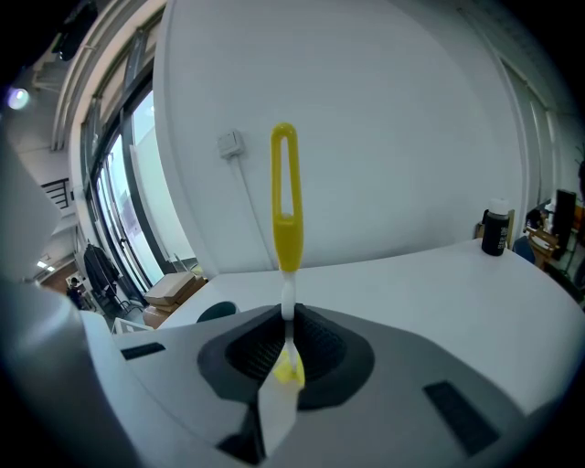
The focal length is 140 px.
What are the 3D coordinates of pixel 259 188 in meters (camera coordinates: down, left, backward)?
(-0.166, 0.117, -0.459)

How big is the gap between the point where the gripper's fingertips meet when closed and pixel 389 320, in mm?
234

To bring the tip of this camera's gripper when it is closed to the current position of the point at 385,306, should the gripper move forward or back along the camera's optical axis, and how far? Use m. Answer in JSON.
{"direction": "forward", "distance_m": 0.127}

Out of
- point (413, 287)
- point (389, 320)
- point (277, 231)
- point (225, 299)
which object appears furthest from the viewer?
point (225, 299)

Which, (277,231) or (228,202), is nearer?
(277,231)

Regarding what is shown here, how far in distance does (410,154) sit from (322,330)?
1.769ft

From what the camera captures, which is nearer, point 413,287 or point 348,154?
point 413,287

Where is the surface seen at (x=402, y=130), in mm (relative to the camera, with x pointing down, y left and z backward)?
(-334, -344, -301)

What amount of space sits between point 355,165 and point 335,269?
1.067 feet

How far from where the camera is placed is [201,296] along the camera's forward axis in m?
0.458

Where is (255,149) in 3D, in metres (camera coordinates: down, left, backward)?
(-0.291, 0.125, -0.408)

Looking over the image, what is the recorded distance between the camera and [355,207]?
0.415 metres

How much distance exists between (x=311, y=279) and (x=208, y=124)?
0.660 meters

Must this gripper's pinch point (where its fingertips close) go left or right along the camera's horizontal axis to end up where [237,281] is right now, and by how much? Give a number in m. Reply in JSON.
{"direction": "left", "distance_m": 0.212}

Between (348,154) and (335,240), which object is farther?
(335,240)

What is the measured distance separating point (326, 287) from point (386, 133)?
1.614 ft

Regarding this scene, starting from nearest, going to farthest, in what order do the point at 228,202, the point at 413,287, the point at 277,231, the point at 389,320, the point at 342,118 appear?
the point at 277,231
the point at 389,320
the point at 413,287
the point at 342,118
the point at 228,202

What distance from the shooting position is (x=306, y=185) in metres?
0.422

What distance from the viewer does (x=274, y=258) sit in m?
0.549

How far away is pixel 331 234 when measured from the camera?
1.519ft

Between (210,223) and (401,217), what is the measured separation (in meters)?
0.727

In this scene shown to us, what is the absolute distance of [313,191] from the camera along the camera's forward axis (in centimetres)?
42.5

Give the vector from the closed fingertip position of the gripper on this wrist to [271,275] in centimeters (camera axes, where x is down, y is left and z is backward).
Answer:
(8.9, 6.9, -38.4)

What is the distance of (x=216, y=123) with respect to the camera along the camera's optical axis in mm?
382

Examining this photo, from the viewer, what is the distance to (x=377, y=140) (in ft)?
1.084

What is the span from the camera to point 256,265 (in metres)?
0.571

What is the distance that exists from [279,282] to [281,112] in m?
0.547
